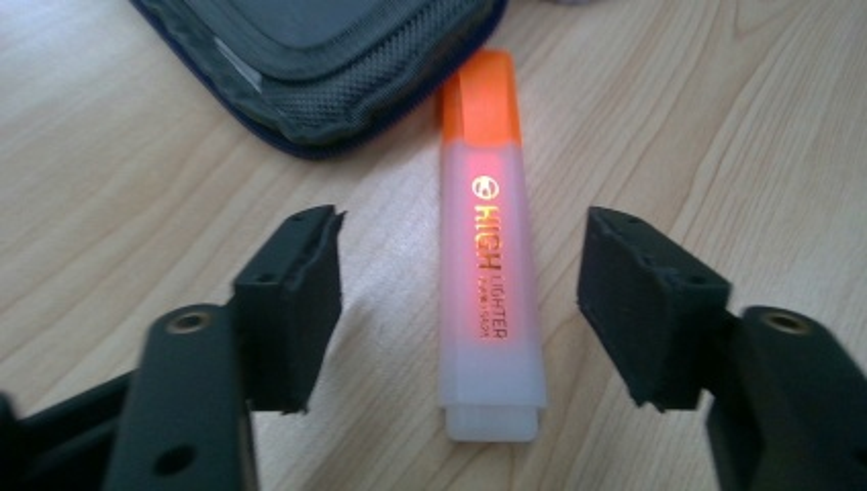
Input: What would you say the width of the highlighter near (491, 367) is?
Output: Approx. 2.4 cm.
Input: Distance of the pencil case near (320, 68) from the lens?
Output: Approx. 13.4 cm.
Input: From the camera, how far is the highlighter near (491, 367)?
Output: Approx. 10.4 cm.
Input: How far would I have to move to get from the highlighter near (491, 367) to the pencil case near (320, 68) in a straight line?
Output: Approx. 10.0 cm.
